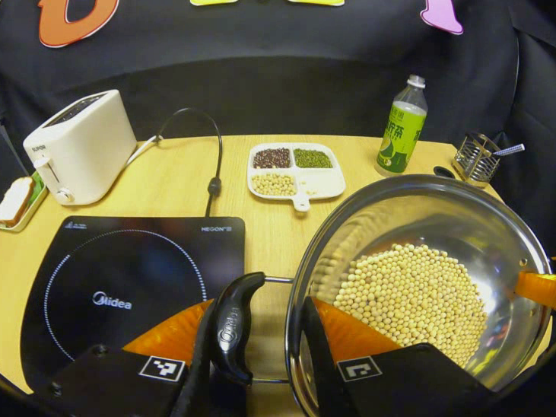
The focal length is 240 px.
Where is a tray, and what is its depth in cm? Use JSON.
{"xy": [319, 182], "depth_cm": 36.8}
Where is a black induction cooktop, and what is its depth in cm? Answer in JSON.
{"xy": [129, 268], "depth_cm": 21.1}
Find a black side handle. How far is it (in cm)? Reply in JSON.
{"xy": [230, 330], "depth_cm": 10.5}
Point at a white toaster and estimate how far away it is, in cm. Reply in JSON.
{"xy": [78, 146], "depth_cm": 27.3}
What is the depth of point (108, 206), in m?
0.339
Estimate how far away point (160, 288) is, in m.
0.198
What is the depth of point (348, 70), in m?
0.463
